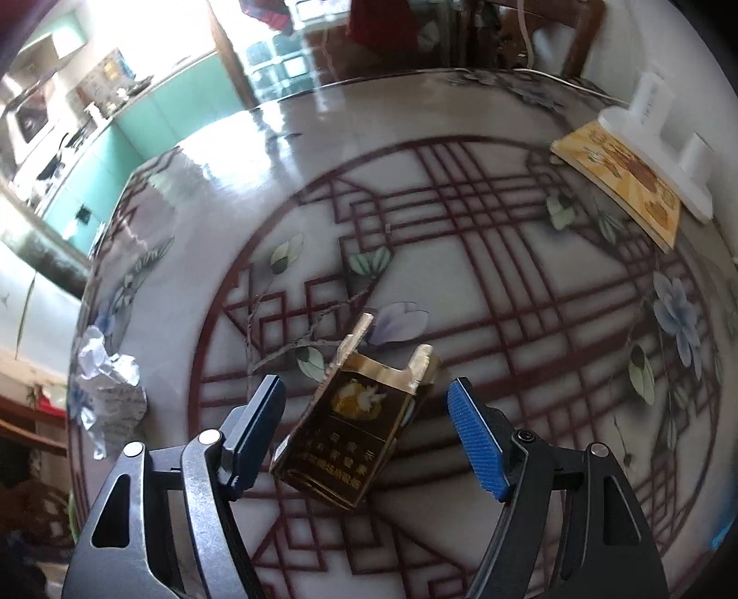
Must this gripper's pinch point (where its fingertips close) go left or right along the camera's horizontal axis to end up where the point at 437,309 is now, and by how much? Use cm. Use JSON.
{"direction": "right", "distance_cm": 4.0}

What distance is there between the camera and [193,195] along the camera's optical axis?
25.5 centimetres

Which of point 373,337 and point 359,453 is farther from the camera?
point 373,337

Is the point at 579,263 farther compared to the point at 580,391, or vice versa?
the point at 579,263

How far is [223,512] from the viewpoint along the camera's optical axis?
4.5 cm

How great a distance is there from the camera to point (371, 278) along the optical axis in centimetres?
17.4

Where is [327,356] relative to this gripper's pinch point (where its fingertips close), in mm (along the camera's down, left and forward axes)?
(-6, 22, 28)

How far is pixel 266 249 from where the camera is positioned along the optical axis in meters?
0.20

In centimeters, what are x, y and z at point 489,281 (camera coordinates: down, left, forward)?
(-1.3, -7.6, 16.0)

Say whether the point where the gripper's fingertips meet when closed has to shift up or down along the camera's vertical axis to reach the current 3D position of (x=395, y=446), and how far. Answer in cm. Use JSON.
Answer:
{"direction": "down", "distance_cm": 3.6}

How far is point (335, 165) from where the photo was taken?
0.23 m

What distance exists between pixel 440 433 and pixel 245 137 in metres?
0.37

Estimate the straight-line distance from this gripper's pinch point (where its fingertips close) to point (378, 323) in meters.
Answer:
0.04

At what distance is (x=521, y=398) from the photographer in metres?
0.13

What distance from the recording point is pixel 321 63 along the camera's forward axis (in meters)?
0.63

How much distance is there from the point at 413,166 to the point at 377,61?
2.421ft

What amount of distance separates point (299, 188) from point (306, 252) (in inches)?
2.82

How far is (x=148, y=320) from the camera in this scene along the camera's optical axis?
19.2 cm

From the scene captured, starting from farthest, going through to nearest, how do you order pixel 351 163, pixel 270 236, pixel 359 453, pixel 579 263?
pixel 351 163 > pixel 270 236 > pixel 579 263 > pixel 359 453

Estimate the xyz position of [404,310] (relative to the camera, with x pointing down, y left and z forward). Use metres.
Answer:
(0.004, -0.023, 0.161)

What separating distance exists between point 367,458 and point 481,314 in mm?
99

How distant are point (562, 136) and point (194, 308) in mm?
397

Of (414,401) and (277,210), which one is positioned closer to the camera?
(414,401)

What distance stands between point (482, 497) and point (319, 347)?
0.406 feet

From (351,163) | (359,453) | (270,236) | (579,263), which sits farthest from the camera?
(351,163)

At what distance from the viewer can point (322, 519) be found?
0.12 metres

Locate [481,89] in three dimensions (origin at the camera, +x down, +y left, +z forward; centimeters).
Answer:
(-28.1, -15.5, 27.1)
